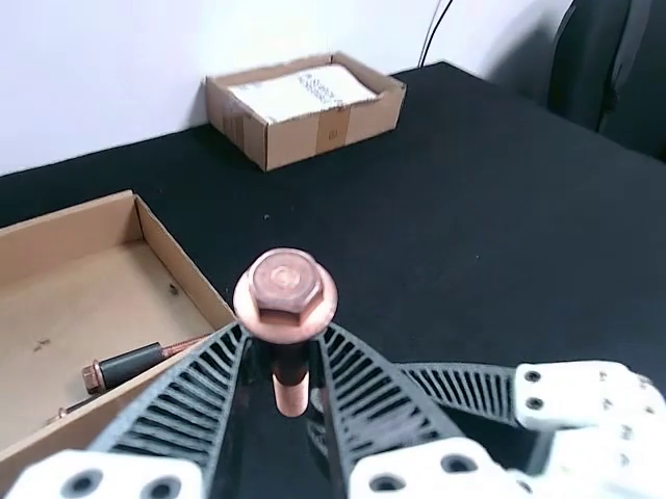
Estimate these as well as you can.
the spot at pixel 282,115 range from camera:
486 millimeters.
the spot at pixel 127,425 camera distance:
84 millimeters.
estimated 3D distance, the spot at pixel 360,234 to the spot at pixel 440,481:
364 millimeters.
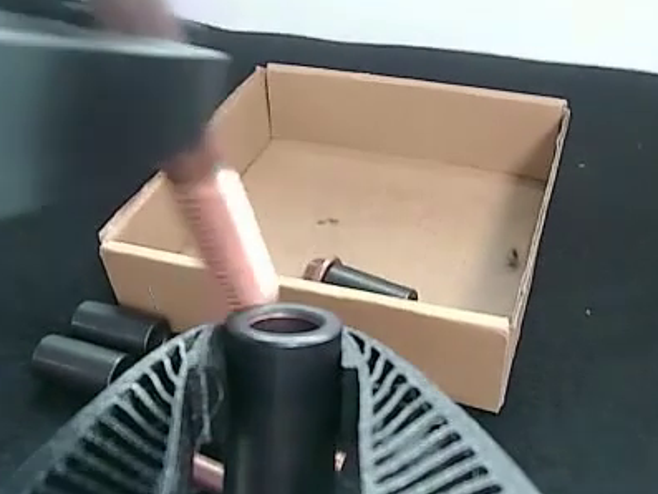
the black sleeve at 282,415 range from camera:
119 millimeters.
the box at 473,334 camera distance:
251 millimeters.
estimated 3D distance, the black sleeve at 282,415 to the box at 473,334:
143 millimeters.
